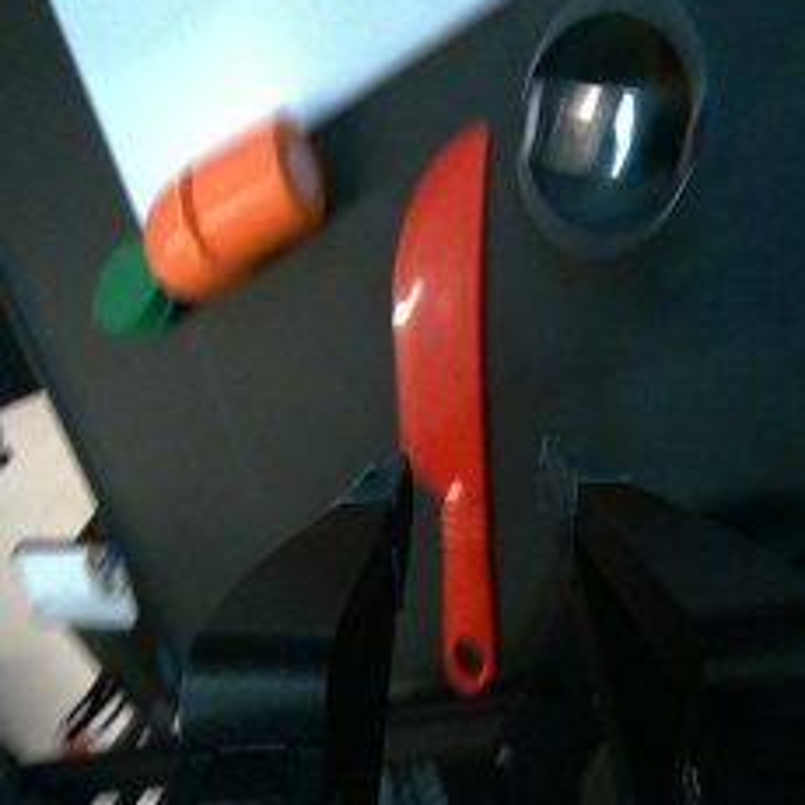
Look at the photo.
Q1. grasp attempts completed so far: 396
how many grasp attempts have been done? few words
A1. 396 grasp attempts

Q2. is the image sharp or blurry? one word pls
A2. blurry

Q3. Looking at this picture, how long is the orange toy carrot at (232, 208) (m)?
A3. Roughly 0.076 m at its longest.

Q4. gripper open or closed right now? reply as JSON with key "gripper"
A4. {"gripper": "open"}

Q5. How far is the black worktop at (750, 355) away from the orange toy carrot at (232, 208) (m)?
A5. 0.198 m

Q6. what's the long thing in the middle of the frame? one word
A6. knife

